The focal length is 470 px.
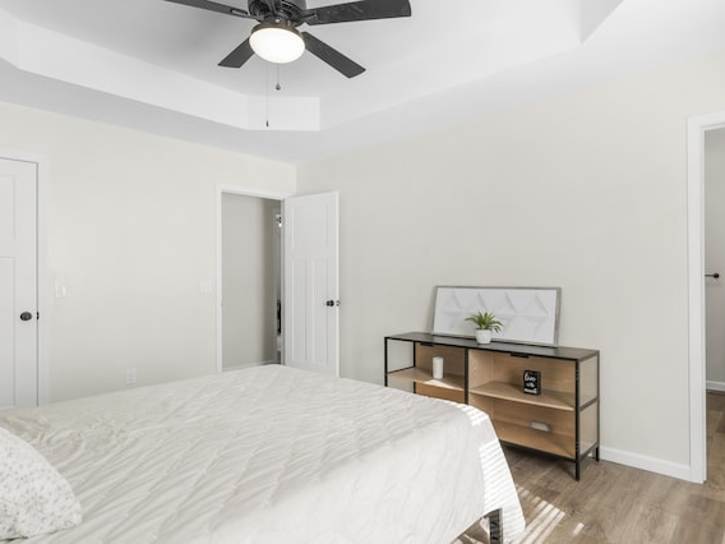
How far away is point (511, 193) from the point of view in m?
3.46

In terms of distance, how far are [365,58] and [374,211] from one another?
1.44m

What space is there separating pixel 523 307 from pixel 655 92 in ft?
5.05

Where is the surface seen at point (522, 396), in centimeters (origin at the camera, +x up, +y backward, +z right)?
(-80, -301, 103)

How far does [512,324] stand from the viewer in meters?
3.34

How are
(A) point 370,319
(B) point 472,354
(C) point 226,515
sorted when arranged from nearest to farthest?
(C) point 226,515 → (B) point 472,354 → (A) point 370,319

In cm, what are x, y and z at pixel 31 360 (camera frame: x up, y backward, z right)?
(-63, -323, -234)

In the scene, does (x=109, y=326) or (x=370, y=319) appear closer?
(x=109, y=326)

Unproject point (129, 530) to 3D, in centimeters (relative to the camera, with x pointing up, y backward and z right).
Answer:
(-58, -104, -53)

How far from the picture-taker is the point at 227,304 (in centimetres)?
550

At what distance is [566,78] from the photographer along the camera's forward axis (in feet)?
9.67

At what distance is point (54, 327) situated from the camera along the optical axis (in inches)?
131

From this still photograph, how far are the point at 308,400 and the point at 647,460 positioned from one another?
220cm

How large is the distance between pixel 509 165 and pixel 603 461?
210 centimetres

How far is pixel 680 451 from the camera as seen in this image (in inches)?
109

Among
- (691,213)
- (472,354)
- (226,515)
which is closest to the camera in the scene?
(226,515)

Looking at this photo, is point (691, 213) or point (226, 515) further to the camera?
point (691, 213)

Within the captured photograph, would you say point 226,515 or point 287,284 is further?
point 287,284

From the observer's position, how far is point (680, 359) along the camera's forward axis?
9.10ft

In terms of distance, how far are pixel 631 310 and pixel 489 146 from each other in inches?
60.3

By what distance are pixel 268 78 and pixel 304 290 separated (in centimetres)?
207

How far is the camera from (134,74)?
3138 millimetres

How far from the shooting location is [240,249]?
565cm
